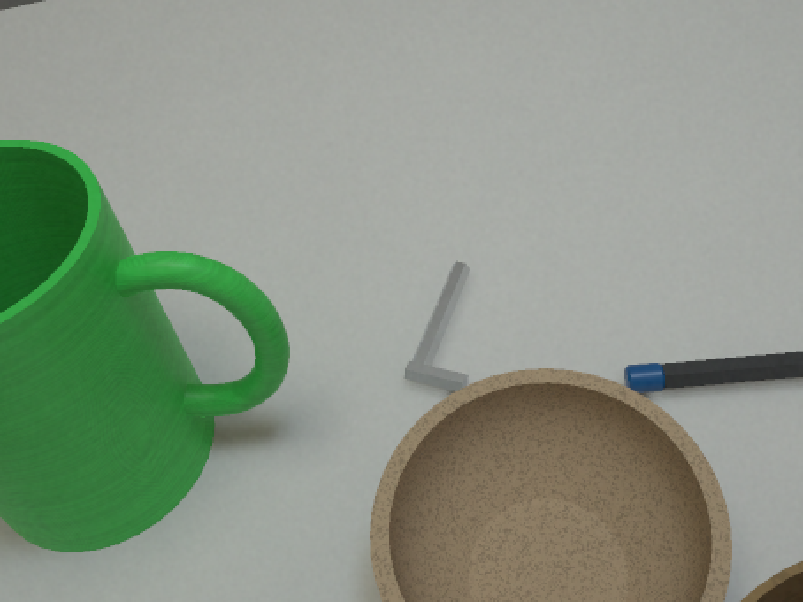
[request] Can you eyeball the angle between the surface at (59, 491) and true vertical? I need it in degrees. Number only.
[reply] 0
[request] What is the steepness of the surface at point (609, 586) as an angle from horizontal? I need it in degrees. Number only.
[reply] 0
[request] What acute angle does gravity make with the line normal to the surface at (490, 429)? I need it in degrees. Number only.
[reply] 70
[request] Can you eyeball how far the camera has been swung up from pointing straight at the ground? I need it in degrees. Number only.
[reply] 39
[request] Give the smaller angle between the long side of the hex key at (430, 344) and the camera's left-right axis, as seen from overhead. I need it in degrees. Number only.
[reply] 69
